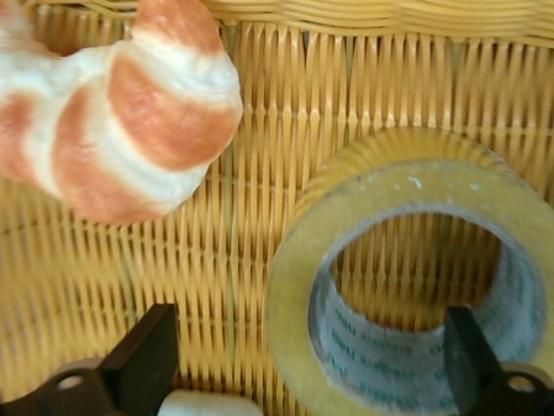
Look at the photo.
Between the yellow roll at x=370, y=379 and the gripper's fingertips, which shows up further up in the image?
the gripper's fingertips

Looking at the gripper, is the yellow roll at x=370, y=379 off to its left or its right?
right

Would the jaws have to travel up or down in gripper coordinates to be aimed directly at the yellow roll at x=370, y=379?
down

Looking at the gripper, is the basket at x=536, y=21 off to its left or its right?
right

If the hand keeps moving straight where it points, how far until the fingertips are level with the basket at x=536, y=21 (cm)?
0.8 cm

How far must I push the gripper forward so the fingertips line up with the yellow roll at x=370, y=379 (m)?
0.019 m

